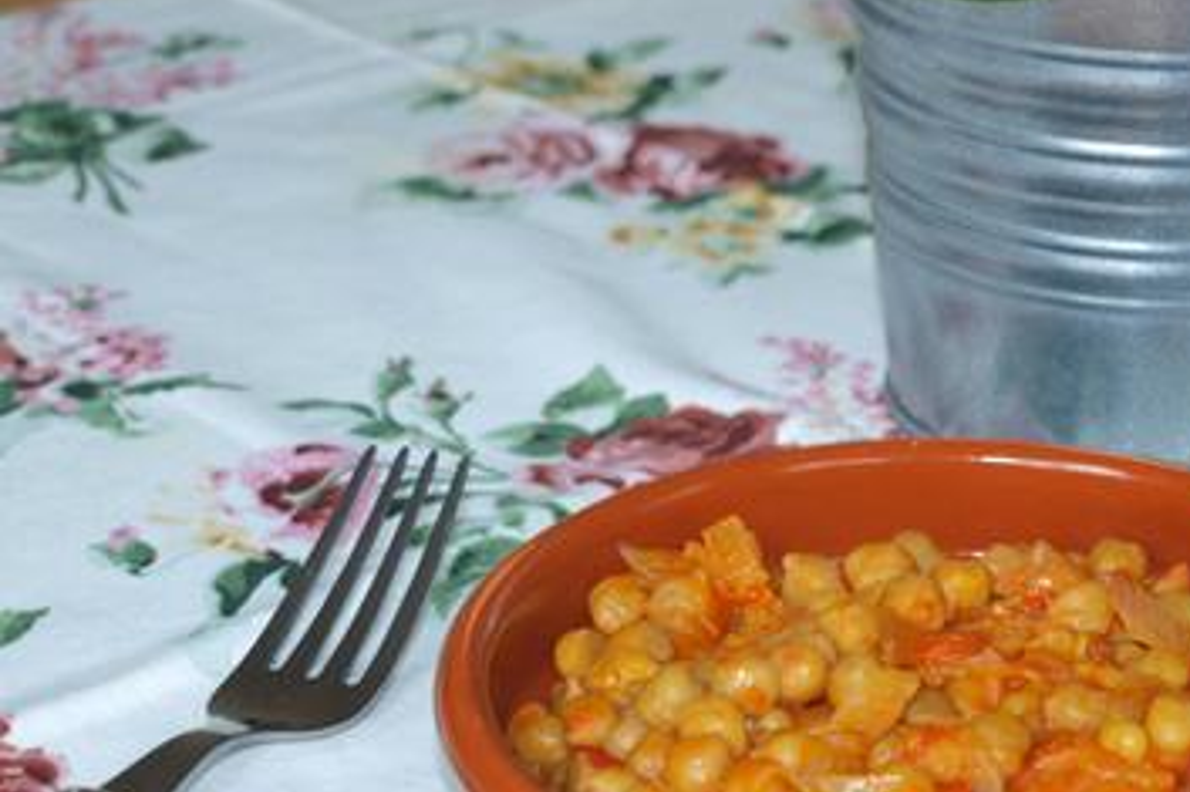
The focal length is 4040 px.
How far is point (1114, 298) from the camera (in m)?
0.71
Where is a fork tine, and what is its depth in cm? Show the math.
Location: (416, 588)
Opposite edges: (369, 695), (466, 460)
Apparent size = √((466 - 369)² + (695 - 460)²) = 254 px
Actual size ≈ 4.3 cm
Distance from the camera = focal length · actual size / apparent size = 4040 · 4.3 / 254 = 68.4 cm
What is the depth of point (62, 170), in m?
0.89
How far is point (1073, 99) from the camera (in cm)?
68.9
